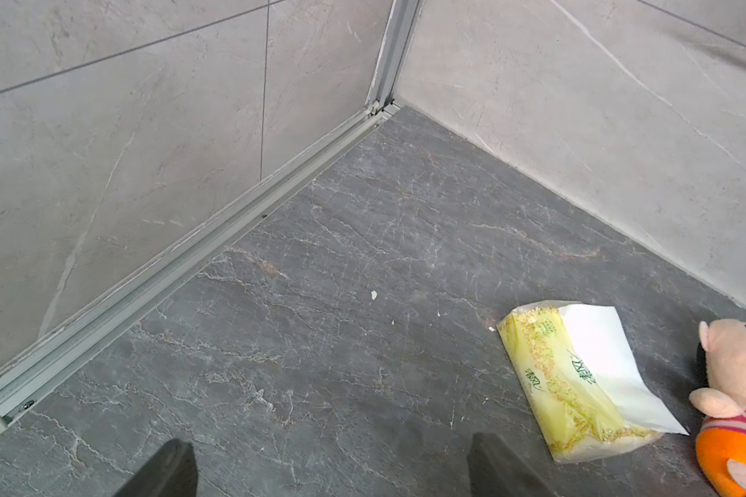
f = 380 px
Prompt: How far laterally do the gripper fingers have to travel to be aligned with the yellow tissue pack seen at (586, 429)?
Response: right by 211 mm

Prompt: How far forward must the end effector still travel before its fingertips draw even with the yellow tissue pack?
Response: about 157 mm

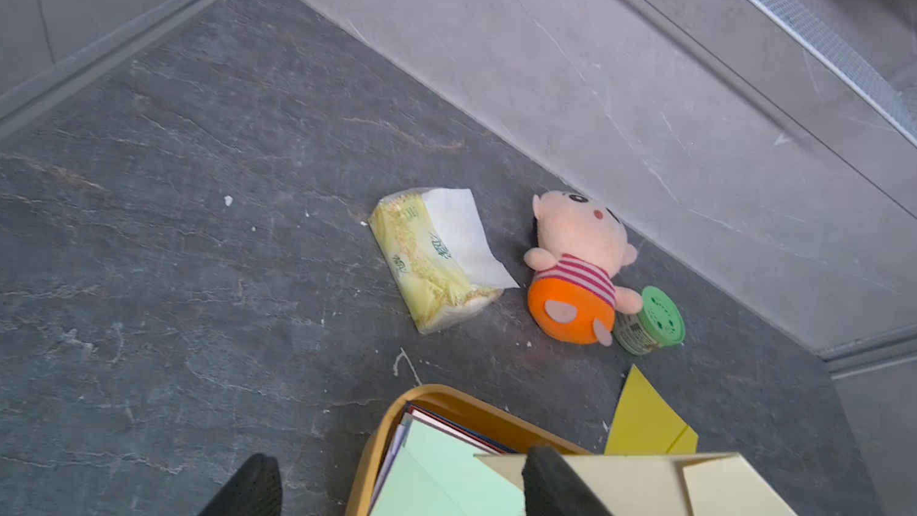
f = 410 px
Prompt: How far laterally do the gripper fingers have to travel to be aligned with the plush doll seen at (584, 250)?
Response: right by 199 mm

Prompt: How far forward must the end effector still travel before its fingertips draw even with the plush doll seen at (584, 250)?
Response: about 335 mm

